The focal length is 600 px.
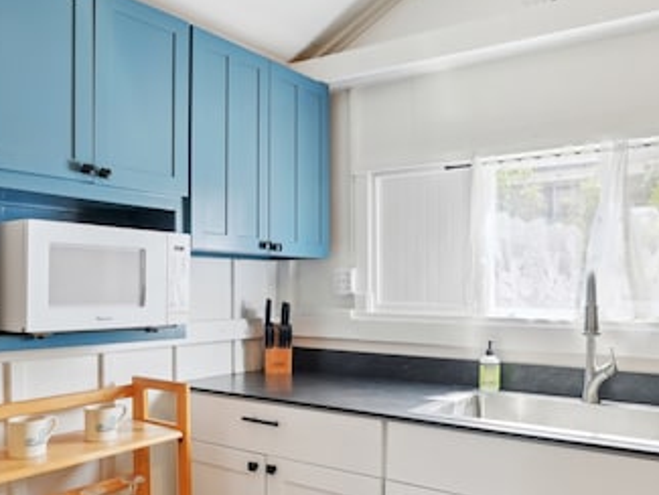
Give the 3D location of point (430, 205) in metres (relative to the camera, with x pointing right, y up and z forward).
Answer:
(0.44, 0.17, 2.61)

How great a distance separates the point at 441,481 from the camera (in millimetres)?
1718

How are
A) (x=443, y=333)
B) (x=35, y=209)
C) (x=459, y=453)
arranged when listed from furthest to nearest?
(x=443, y=333) → (x=35, y=209) → (x=459, y=453)

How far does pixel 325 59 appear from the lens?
9.03 ft

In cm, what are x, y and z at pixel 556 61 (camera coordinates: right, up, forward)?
(86, 69, 234)

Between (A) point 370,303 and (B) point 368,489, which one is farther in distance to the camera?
(A) point 370,303

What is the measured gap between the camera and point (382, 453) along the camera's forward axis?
1.84 meters

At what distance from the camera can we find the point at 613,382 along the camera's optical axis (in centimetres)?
208

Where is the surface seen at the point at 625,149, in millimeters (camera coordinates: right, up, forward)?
(1056, 341, 2175)

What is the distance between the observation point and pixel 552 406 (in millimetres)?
2125

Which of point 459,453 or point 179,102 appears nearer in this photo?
point 459,453

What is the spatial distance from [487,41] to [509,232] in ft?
2.37

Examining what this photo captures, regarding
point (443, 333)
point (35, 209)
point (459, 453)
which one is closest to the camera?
point (459, 453)

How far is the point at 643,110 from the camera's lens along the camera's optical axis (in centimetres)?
215

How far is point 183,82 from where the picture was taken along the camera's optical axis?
2212 millimetres

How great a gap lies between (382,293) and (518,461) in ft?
3.97

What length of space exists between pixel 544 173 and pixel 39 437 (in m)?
1.97

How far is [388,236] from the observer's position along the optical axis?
107 inches

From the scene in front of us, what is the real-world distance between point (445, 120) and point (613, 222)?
810 millimetres

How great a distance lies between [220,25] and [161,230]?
2.90ft

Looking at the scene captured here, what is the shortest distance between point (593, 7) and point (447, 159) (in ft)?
2.45

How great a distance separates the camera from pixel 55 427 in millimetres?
1866

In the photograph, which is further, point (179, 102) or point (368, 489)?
point (179, 102)
